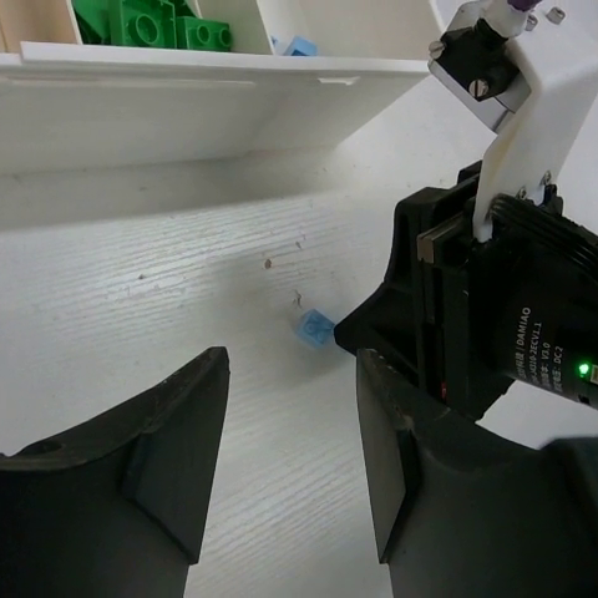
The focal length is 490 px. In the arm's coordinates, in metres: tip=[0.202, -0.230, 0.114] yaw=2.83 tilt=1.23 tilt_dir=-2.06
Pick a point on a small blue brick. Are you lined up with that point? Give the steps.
Small blue brick: pixel (317, 327)
Spot straight below the gripper: (208, 397)
Gap right in the picture ≈ 0.059 m
Gap up in the picture ≈ 0.042 m
Picture right, in the arm's axes = (cos(yaw), sin(yaw)) = (cos(2.83), sin(2.83)) = (-0.952, 0.307)
Picture up, in the arm's axes = (-sin(yaw), cos(yaw)) = (-0.307, -0.952)
Move = gap right × picture right + gap up × picture up = 0.059 × (-0.952, 0.307) + 0.042 × (-0.307, -0.952) = (-0.069, -0.022) m
New position = tip + move = (0.202, -0.230) + (-0.069, -0.022) = (0.133, -0.252) m
Distance to move = √((-0.069)² + (-0.022)²) = 0.072 m
Lined up (within 0.02 m)? 0.072 ≥ 0.02, so no
